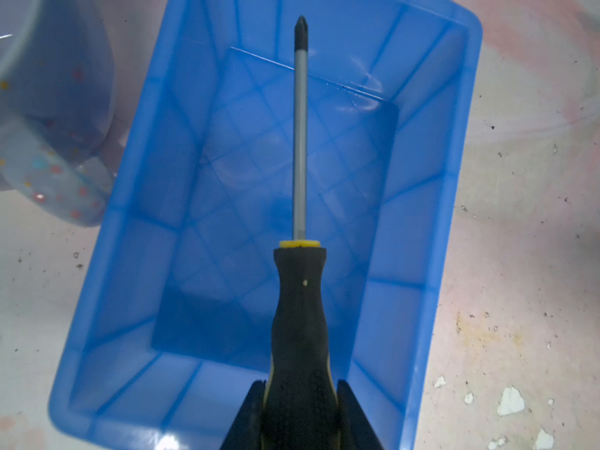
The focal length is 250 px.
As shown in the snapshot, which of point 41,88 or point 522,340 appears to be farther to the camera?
point 522,340

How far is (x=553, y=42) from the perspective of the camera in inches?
7.82

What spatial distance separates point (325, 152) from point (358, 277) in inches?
3.03

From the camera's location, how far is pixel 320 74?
0.536 ft

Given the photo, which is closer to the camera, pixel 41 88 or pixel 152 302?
pixel 41 88

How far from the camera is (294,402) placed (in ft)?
0.206

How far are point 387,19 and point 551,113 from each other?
0.163 meters

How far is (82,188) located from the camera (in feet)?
0.281

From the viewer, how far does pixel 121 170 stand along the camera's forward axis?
0.305 ft

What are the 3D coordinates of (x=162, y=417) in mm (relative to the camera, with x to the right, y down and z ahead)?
(-56, 74, 101)

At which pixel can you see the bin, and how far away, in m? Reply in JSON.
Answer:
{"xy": [451, 203], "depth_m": 0.109}

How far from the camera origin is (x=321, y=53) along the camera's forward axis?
150 mm

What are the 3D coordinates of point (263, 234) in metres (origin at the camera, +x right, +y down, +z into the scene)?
(-0.022, 0.006, 0.151)

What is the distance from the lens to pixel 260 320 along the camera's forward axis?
0.146 metres

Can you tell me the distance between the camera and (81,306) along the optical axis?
0.288 feet

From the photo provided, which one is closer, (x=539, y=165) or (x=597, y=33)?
(x=539, y=165)

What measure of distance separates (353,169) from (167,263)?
0.400ft

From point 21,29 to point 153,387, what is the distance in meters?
0.130
